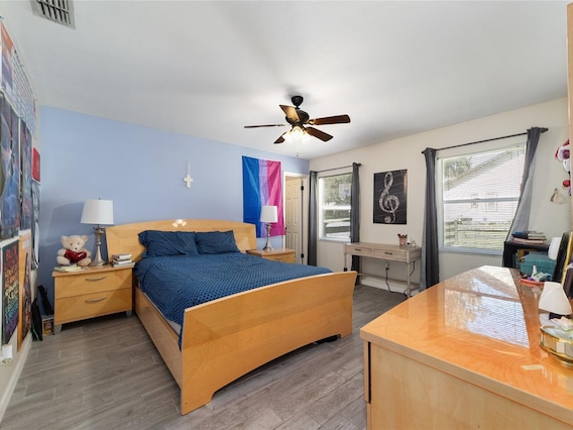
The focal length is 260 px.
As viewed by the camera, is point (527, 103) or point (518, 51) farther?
point (527, 103)

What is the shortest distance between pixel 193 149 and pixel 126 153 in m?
0.91

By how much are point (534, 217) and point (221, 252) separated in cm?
373

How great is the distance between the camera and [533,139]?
2.85 m

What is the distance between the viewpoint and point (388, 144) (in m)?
4.19

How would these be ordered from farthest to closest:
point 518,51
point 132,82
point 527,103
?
point 527,103
point 132,82
point 518,51

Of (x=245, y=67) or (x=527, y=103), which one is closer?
(x=245, y=67)

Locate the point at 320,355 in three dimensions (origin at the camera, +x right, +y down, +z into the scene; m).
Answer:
(0.28, 1.19, 2.24)

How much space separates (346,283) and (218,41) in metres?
2.19

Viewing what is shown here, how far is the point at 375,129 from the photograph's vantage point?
12.1 ft

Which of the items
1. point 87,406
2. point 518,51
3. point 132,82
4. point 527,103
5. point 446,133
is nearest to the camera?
point 87,406

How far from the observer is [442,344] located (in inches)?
33.4

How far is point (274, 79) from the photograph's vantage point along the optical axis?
2.33 meters

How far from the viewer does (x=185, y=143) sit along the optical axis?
12.8ft

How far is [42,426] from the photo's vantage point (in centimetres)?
144

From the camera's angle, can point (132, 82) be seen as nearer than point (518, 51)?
No

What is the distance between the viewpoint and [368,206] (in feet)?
14.8

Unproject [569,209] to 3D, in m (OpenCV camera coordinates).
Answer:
(2.94, -0.06, 2.82)

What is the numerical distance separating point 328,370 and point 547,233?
2778mm

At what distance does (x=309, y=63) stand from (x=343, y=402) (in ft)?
8.02

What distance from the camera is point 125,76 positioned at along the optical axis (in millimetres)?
2290

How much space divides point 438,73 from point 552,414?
2.46 metres

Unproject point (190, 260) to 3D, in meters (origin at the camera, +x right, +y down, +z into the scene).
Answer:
(-1.12, 0.53, 3.01)
